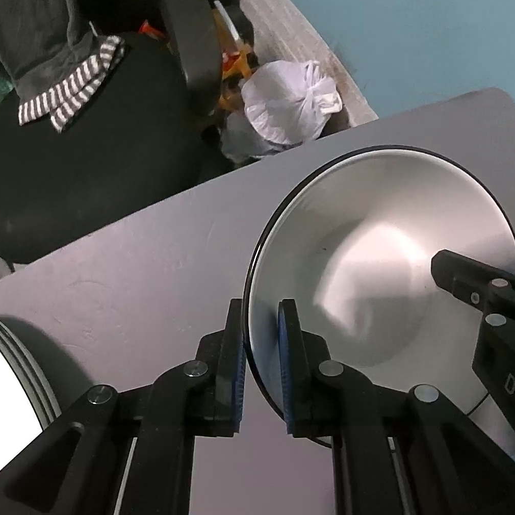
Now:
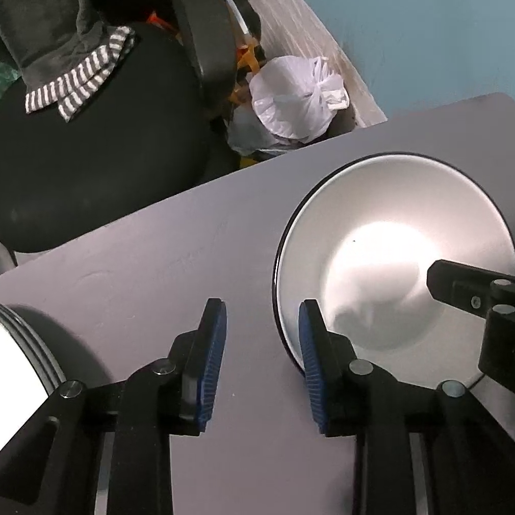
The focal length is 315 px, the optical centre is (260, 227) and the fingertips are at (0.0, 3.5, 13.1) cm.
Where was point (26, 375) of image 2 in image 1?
[11, 386]
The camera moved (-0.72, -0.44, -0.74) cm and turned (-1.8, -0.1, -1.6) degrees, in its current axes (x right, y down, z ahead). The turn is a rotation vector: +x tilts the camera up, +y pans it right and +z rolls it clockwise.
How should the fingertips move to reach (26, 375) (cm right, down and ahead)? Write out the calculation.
Same point in image 1: (11, 386)
Lens distortion: too large to triangulate
Estimated depth ≈ 14.1 cm
Right of the camera ≈ -14.8 cm
Down from the camera ≈ 9.3 cm
Offset = (right, down, depth) − fingertips = (-14.8, 9.3, 14.1) − (0.0, 3.5, 13.1) = (-14.8, 5.8, 1.0) cm
Between the fingers? no
